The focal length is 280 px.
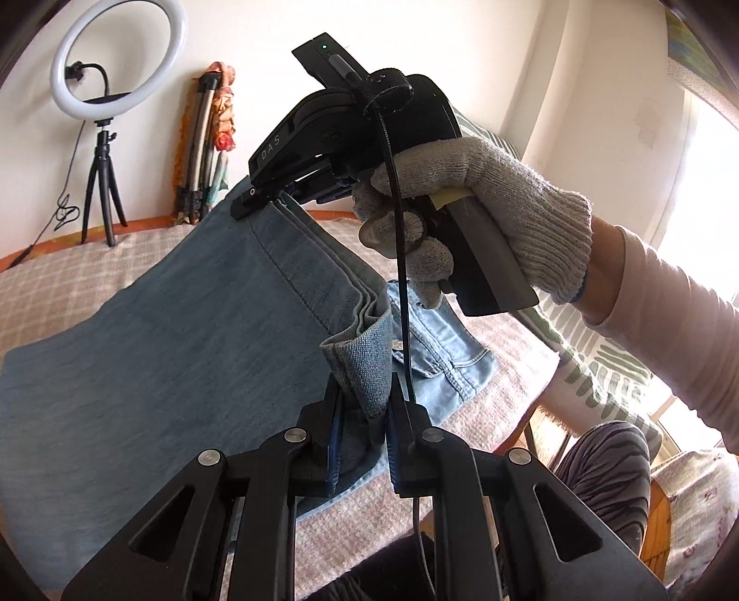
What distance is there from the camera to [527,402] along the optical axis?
0.34 metres

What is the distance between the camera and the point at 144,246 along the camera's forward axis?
37.6 centimetres

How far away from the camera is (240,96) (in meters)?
0.40

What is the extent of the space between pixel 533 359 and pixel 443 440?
0.44 meters

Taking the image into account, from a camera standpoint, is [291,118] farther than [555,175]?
No

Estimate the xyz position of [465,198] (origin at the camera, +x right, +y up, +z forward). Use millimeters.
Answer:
(42, 45, 108)

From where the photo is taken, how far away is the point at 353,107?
8.6cm

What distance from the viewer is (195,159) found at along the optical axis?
0.38 m

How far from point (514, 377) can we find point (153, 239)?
63.4 cm

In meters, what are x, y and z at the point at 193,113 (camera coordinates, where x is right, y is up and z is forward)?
(-0.302, 0.343, 0.350)

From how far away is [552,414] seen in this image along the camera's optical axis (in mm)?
525

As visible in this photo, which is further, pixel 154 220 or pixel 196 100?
pixel 154 220

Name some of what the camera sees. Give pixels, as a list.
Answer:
- pants [176, 333]
- ring light [118, 58]

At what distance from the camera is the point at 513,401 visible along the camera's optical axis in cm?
33.2

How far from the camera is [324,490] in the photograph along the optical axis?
0.212 ft

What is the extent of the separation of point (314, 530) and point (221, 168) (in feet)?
1.81

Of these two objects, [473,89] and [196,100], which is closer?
[196,100]

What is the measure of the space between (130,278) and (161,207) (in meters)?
0.21
